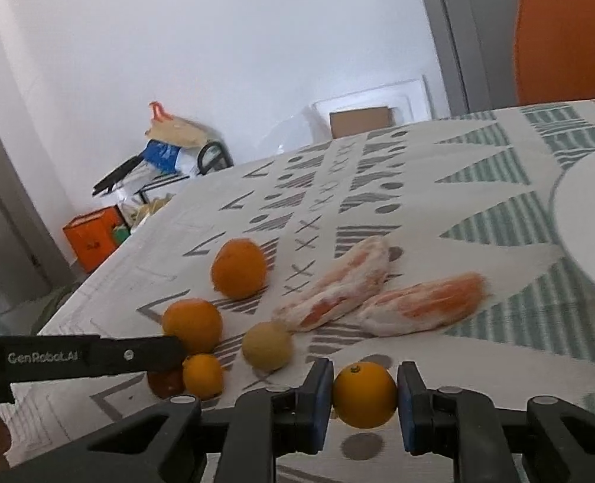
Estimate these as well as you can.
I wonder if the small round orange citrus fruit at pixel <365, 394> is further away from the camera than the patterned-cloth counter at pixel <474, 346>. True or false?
False
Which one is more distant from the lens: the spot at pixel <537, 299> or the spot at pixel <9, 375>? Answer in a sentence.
The spot at pixel <537, 299> sits farther back.
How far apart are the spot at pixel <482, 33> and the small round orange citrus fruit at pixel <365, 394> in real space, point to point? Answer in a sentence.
They're about 165.5 cm apart.
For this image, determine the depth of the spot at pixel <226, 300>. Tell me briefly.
Close to 31.7 cm.
